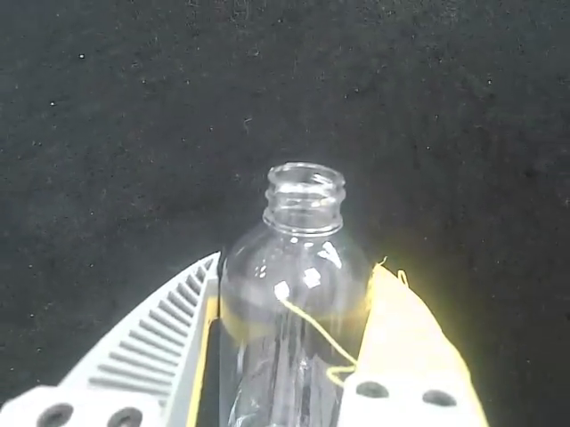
<question>Compute the depth of point (111, 128) in camera coordinates.</question>
<answer>223 millimetres</answer>
<question>Can you tell how far point (29, 157) is from the camera?</question>
<answer>220 millimetres</answer>
<question>Is the camera more than 300 millimetres away from point (142, 291)? Write 1 for yes and 0 for no.</question>
<answer>0</answer>
